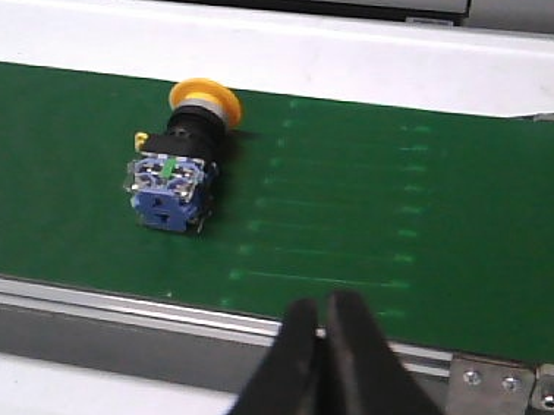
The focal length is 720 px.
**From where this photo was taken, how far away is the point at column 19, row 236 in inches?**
14.0 inches.

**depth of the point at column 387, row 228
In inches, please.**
13.4 inches.

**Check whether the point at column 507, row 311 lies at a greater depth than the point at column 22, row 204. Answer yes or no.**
No.

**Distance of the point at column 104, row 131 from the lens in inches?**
15.8 inches.

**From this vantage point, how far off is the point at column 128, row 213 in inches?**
14.2 inches.

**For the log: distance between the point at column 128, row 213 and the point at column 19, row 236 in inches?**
2.0 inches.

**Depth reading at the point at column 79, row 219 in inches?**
14.2 inches.

